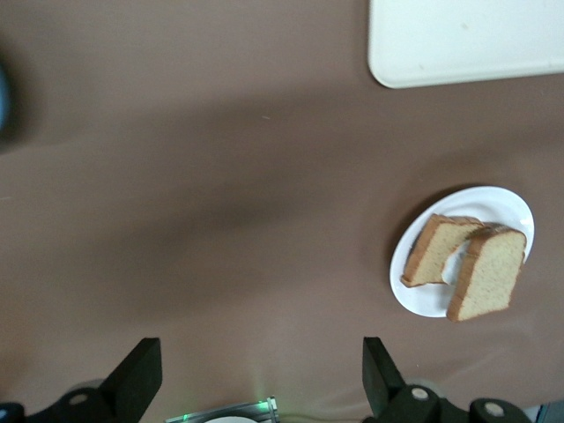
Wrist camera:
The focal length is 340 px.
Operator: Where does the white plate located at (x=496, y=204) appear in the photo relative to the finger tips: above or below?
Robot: Above
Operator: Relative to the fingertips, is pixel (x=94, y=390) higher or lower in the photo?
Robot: Lower
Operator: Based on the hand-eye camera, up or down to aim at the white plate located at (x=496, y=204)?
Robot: up
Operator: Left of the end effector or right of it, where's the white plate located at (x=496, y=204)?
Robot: right
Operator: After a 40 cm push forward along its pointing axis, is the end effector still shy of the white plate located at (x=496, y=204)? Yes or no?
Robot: No
